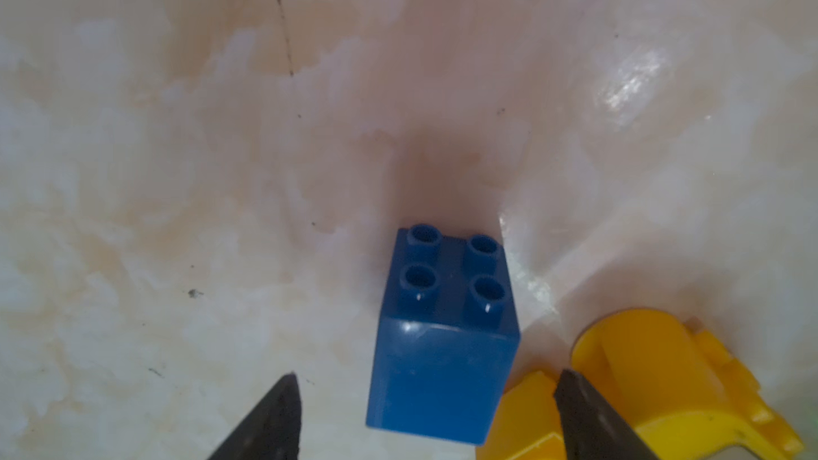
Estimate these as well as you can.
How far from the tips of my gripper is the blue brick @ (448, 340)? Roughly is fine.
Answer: About 2 cm from the blue brick @ (448, 340).
